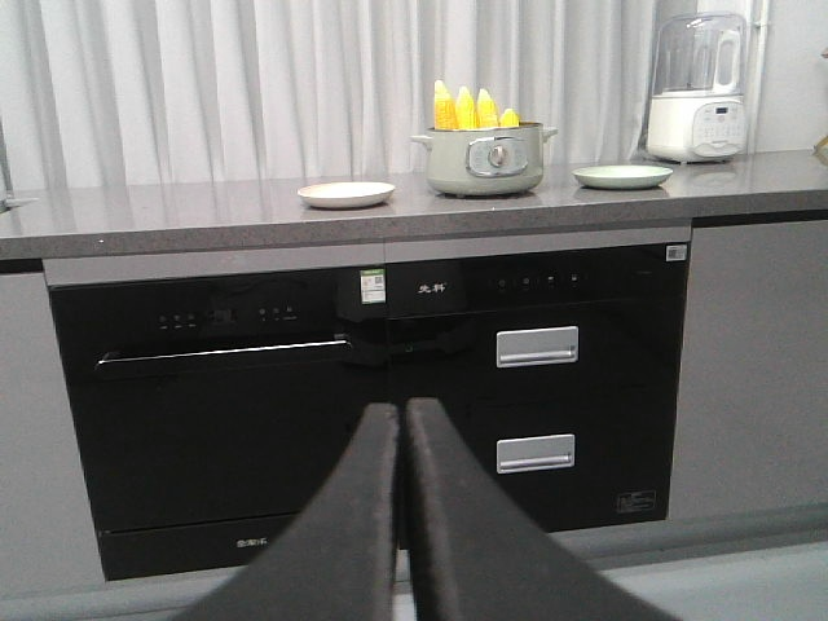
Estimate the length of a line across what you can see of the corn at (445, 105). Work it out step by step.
Actual span ≈ 8.5 cm
Edge pixels: (445, 86), (445, 128)
Span in pixels = 128 - 86 = 42 px
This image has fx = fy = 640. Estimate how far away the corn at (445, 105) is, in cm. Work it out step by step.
Distance from the camera = focal length * actual span / span in pixels = 640 * 8.5 / 42 = 129.5 cm
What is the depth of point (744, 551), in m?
1.453
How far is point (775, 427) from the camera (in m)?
1.367
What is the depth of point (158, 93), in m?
1.666
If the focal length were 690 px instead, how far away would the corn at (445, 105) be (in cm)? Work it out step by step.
Distance from the camera = focal length * actual span / span in pixels = 690 * 8.5 / 42 = 139.6 cm
